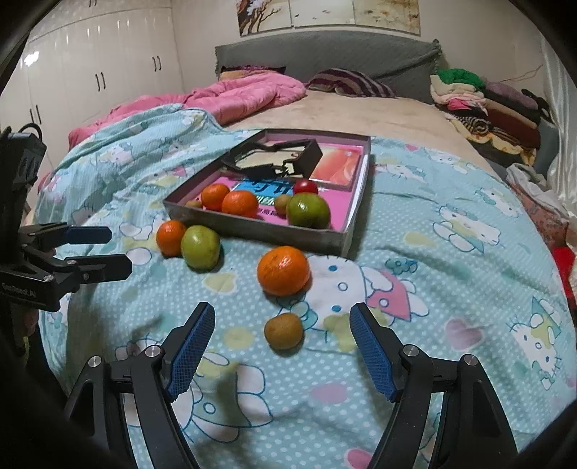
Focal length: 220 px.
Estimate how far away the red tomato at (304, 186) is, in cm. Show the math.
Actual size ≈ 2.8 cm
Edges: (293, 186), (317, 186)
Size in the image = 317 − 293 = 24 px
Distance from the camera = focal length × actual size / size in the image = 220 × 2.8 / 24 = 25.7 cm
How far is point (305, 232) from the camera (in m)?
0.19
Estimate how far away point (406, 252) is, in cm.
18.0
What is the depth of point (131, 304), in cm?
17.4
